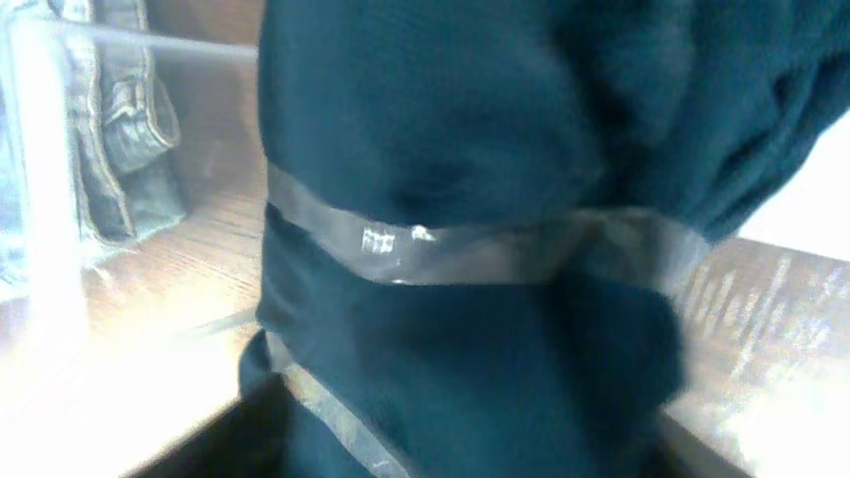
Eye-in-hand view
(1) How far ahead, along the approach direction, is the black garment at (470, 112) from the gripper fingers (millimetres)?
Solution: approx. 48mm
(2) does the gripper need to shift left to line up with the black garment at (470, 112)
Solution: no
(3) State the up/down offset of the black garment at (470, 112) from the gripper's pointing line in the gripper's own frame. Report lengths in millimetres.
Solution: 54mm up
